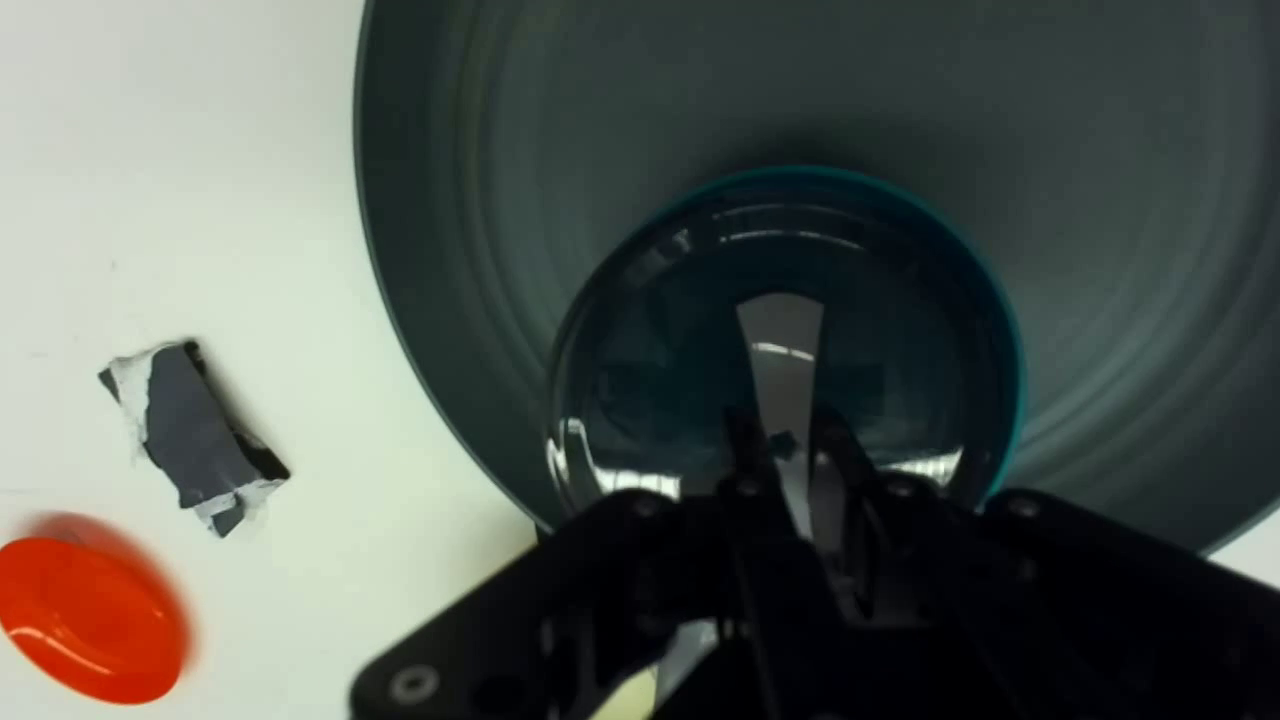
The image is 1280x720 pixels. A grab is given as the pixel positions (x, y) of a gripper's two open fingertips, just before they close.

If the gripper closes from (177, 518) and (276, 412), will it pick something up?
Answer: Yes

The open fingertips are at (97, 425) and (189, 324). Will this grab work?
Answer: No

